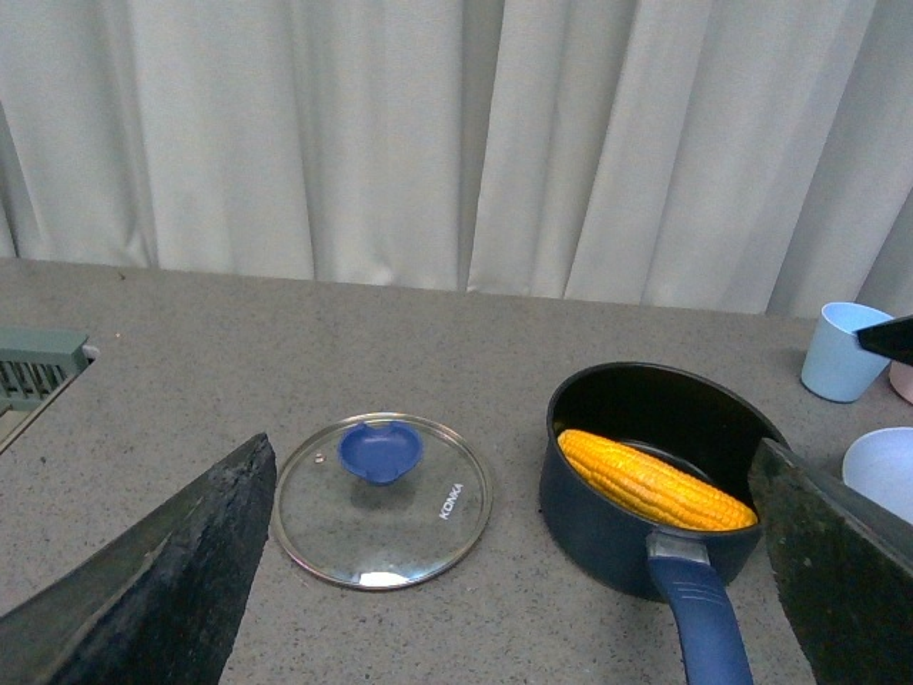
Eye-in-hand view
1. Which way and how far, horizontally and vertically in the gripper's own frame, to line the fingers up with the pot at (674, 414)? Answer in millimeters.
Right: 170 mm, down: 213 mm
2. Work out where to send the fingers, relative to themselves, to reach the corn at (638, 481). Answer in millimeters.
Right: 113 mm, down: 199 mm, forward: 207 mm
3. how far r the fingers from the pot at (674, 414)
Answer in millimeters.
406 mm
